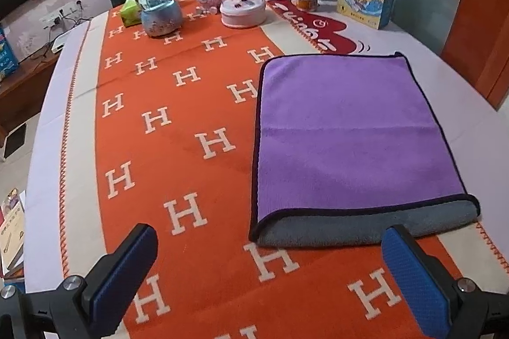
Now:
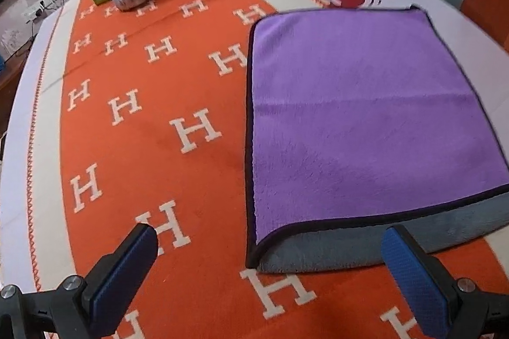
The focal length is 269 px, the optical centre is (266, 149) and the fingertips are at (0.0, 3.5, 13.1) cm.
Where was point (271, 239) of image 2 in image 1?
[268, 220]
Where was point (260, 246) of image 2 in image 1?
[260, 225]
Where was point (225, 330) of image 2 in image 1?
[228, 290]
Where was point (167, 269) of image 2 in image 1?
[186, 242]
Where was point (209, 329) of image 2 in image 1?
[215, 289]
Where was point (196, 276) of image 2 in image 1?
[209, 247]
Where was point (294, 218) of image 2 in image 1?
[285, 205]
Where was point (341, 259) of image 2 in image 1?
[318, 238]
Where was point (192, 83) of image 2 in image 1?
[213, 106]
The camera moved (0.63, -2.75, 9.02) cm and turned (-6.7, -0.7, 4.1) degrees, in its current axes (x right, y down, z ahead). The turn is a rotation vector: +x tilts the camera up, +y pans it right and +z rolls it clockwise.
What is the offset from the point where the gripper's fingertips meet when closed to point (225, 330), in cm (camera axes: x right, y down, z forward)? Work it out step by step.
Same point in image 1: (228, 290)
Lens distortion: too large to triangulate
Depth ≈ 18.3 cm
Right of the camera ≈ -3.4 cm
Down from the camera ≈ 14.8 cm
From the fingertips = (right, down, depth) − fingertips = (-3.4, 14.8, 18.3) − (0.0, 3.5, 13.1) = (-3.4, 11.3, 5.2) cm
Between the fingers? no
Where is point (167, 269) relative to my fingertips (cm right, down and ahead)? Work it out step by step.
Same point in image 1: (186, 242)
Lens distortion: too large to triangulate
Depth ≈ 21.1 cm
Right of the camera ≈ -8.8 cm
Down from the camera ≈ 10.7 cm
From the fingertips = (right, down, depth) − fingertips = (-8.8, 10.7, 21.1) − (0.0, 3.5, 13.1) = (-8.8, 7.2, 8.0) cm
Between the fingers? no
